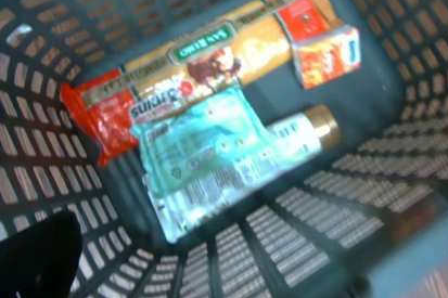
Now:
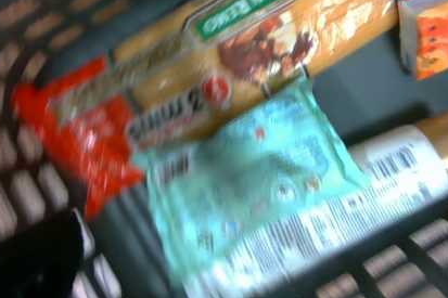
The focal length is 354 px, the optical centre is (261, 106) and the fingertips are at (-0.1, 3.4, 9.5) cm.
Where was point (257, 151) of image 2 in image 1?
[209, 122]
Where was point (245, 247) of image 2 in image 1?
[200, 185]
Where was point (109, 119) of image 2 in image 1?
[119, 104]
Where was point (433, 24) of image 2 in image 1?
[308, 54]
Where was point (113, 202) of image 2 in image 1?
[114, 165]
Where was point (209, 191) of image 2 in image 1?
[180, 143]
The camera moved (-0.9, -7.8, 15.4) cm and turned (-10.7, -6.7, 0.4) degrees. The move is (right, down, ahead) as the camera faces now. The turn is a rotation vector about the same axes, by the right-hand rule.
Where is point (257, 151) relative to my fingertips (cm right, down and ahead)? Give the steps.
Same point in image 1: (209, 122)
Lens distortion: small
With the camera's turn undone = (209, 122) rotated by (10.7, 6.7, -0.4) degrees = (250, 56)
Disparity in y = 56 - 151 = -95 px
Pixels from centre = 56 - 106 = -50 px
Depth = (focal length × move down - pixels from centre × move ahead) / disparity = (354 × (-7.8) - (-50) × 15.4) / (-95) = (-2761.2 - (-770)) / (-95) = -1991.2 / (-95) = 21.0 cm
Right of the camera = (x - centre x) × depth / focal length = (257 - 261) × 21.0 / 354 = -0.2 cm
Down from the camera = (y - centre y) × depth / focal length = (151 - 106) × 21.0 / 354 = 2.7 cm
From the fingertips = (right, down, depth) - fingertips = (-0.2, 2.7, 21.0) - (-0.1, 3.4, 9.5) = (-0.1, -0.7, 11.5) cm
Would the fingertips close on that exact spot? no
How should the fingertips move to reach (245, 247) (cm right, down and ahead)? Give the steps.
Same point in image 1: (200, 185)
Lens distortion: small
With the camera's turn undone = (200, 185) rotated by (10.7, 6.7, -0.4) degrees = (243, 117)
Disparity in y = 117 - 247 = -130 px
Pixels from centre = 117 - 106 = 11 px
Depth = (focal length × move down - pixels from centre × move ahead) / disparity = (354 × (-7.8) - 11 × 15.4) / (-130) = (-2761.2 - 169.4) / (-130) = -2930.6 / (-130) = 22.5 cm
Right of the camera = (x - centre x) × depth / focal length = (245 - 261) × 22.5 / 354 = -1.0 cm
Down from the camera = (y - centre y) × depth / focal length = (247 - 106) × 22.5 / 354 = 9.0 cm
From the fingertips = (right, down, depth) - fingertips = (-1.0, 9.0, 22.5) - (-0.1, 3.4, 9.5) = (-0.9, 5.6, 13.0) cm
Would the fingertips close on that exact spot? no
